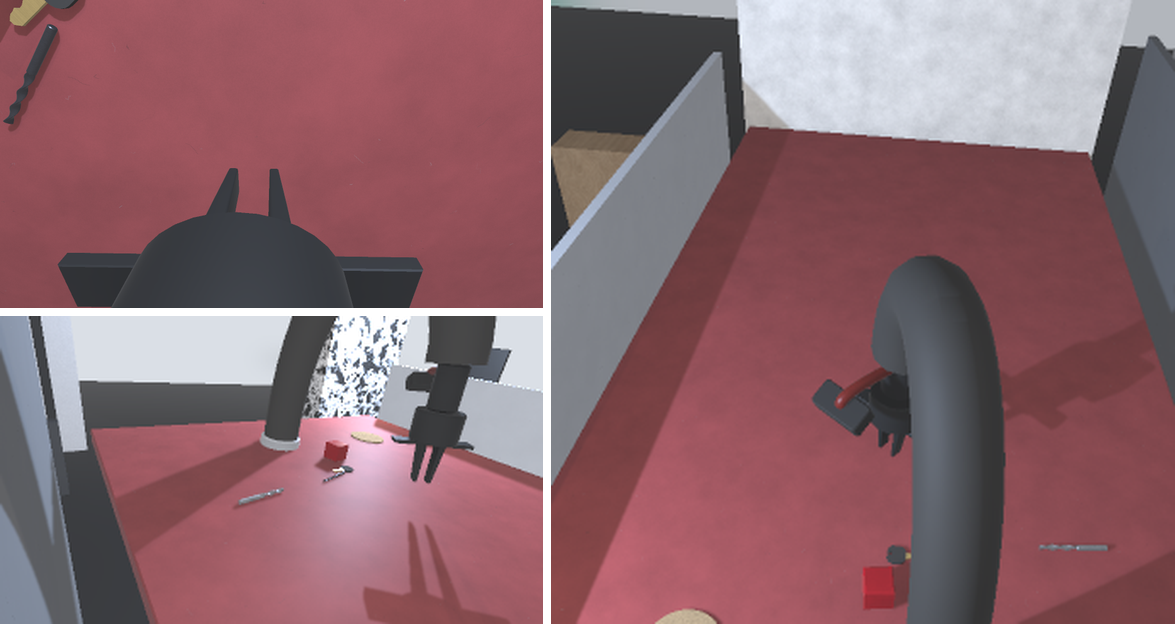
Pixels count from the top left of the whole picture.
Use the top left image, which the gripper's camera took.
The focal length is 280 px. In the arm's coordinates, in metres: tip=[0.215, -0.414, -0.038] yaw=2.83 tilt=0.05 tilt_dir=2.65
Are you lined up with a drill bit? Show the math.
Drill bit: at (32, 70)
Going straight down, the gripper lands at: (254, 150)
Gap right in the image ≈ -0.125 m
Gap up in the image ≈ 0.054 m
Image right, in the arm's axes = (cos(yaw), sin(yaw)) = (cos(2.83), sin(2.83)) = (-0.952, 0.307)
Image up, in the arm's axes = (-sin(yaw), cos(yaw)) = (-0.307, -0.952)
Move = gap right * image right + gap up * image up = -0.125 * (-0.952, 0.307) + 0.054 * (-0.307, -0.952) = (0.102, -0.090) m
New position = tip + move = (0.215, -0.414) + (0.102, -0.090) = (0.317, -0.504) m
Length of the move = sqrt(0.102^2 + (-0.090)^2) = 0.136 m
Lined up (within 0.02 m)? 0.136 >= 0.02, so no
